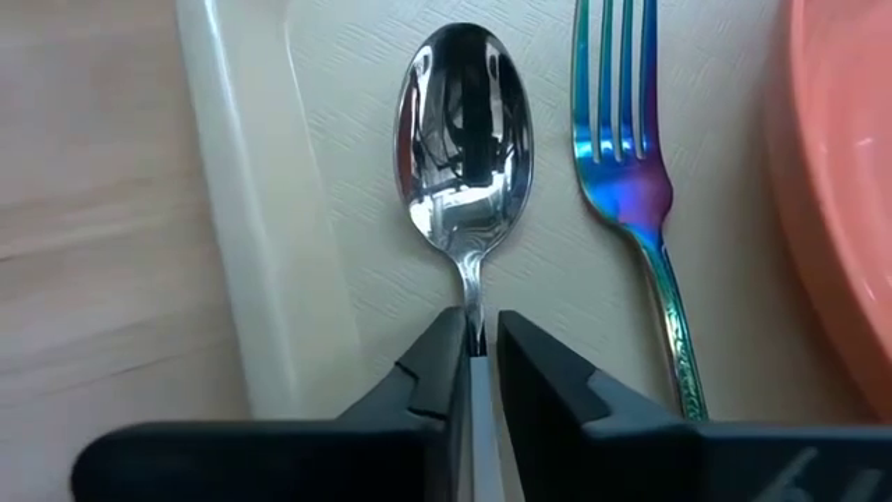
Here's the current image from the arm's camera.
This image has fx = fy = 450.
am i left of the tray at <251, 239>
no
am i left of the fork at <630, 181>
yes
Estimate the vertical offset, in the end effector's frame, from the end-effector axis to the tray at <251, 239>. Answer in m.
0.022 up
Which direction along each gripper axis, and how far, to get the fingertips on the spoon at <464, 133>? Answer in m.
0.006 left, 0.045 up, 0.021 forward
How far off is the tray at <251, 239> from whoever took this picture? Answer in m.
0.107
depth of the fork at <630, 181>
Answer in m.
0.125
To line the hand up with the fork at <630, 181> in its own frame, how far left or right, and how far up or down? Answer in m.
0.040 right, 0.032 up
